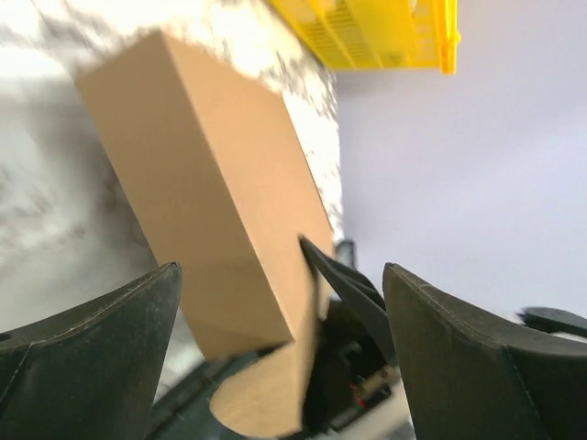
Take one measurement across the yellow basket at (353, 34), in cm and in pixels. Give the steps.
Real span ~ 24.3 cm
Opposite edges: (300, 37), (459, 37)
Apparent span = 459 - 300 = 159 px
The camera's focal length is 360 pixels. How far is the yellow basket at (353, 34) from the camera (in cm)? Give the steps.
Depth = focal length * real span / apparent span = 360 * 24.3 / 159 = 55.0 cm
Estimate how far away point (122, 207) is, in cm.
29.3
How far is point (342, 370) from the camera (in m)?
0.269
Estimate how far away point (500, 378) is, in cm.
6.3
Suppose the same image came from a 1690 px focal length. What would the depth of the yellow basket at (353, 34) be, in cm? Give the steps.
Depth = focal length * real span / apparent span = 1690 * 24.3 / 159 = 258.3 cm
